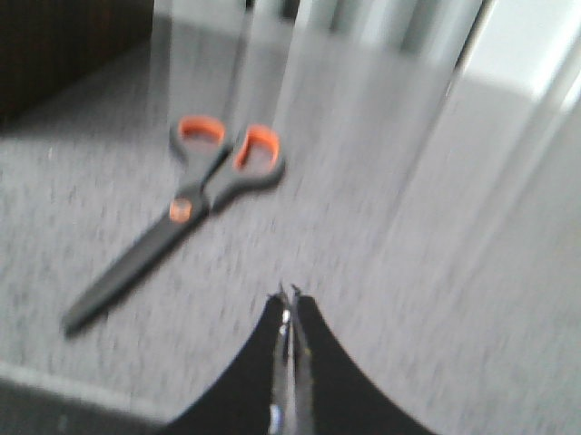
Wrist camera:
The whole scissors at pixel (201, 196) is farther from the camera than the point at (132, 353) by 90 mm.
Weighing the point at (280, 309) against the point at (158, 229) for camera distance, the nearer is the point at (280, 309).
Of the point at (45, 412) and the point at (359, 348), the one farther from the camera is the point at (359, 348).
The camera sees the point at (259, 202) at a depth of 273 mm.
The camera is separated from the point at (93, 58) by 365 mm.
